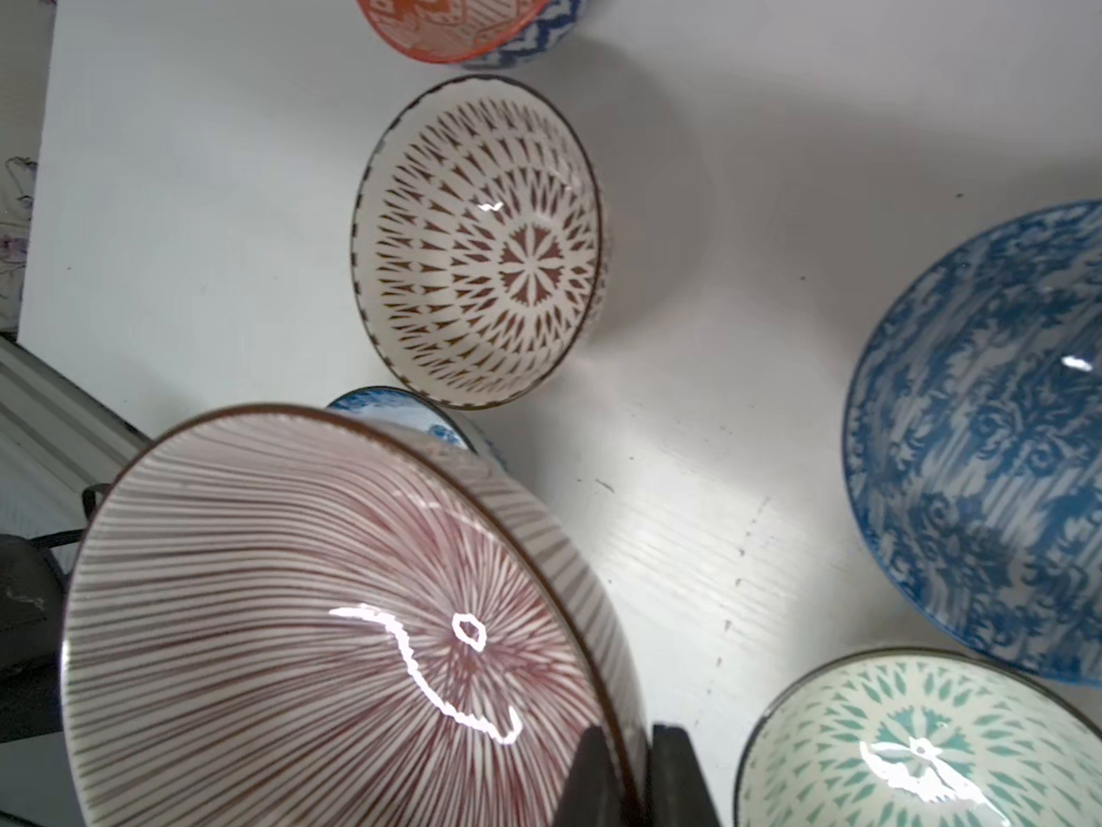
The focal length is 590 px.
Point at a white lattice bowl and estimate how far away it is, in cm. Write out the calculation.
Position in the image: (481, 237)
Edges: (353, 272), (602, 211)
Span in pixels = sqrt((602 - 353)**2 + (272 - 211)**2) = 256 px
Actual span ~ 10.4 cm
Depth = focal length * actual span / span in pixels = 590 * 10.4 / 256 = 24.0 cm
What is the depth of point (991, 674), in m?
0.17
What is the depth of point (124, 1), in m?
0.37
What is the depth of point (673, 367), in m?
0.25
